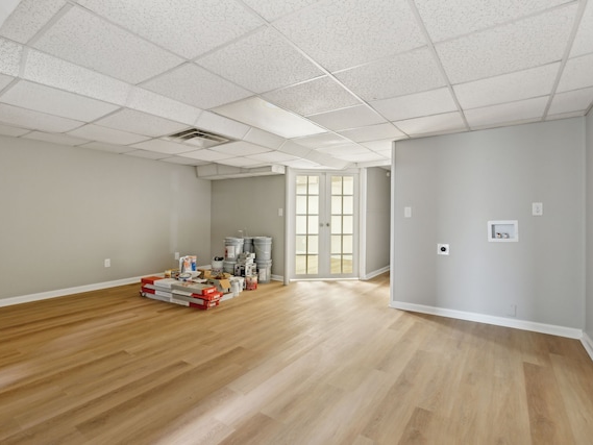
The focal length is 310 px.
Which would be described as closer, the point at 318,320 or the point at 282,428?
the point at 282,428

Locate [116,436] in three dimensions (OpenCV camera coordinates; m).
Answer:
(-1.02, 1.21, 1.77)

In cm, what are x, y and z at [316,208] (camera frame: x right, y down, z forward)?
(39, -27, 627)

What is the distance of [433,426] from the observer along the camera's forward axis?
1.89 m

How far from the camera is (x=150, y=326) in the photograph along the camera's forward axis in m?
3.54

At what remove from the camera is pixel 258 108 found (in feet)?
10.8

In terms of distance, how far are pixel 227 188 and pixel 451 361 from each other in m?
5.54

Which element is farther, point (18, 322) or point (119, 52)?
point (18, 322)

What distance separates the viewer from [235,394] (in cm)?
220

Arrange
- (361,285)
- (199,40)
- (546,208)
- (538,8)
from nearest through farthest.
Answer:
(538,8) → (199,40) → (546,208) → (361,285)

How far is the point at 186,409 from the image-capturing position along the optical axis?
2029mm

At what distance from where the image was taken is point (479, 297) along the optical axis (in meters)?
3.75

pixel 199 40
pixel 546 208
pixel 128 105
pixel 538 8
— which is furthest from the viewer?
pixel 546 208

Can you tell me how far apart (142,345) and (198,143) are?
8.43 feet

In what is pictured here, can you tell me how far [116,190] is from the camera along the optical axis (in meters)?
5.41

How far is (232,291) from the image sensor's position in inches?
193

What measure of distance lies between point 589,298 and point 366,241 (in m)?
3.51

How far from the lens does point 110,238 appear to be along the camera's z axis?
5.37 meters

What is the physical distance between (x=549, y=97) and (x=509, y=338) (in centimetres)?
234

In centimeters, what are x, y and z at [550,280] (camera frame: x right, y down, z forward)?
(271, 62, 338)

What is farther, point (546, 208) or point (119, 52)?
point (546, 208)

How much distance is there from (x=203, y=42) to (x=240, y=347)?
254cm

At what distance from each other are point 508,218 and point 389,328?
1.84 meters
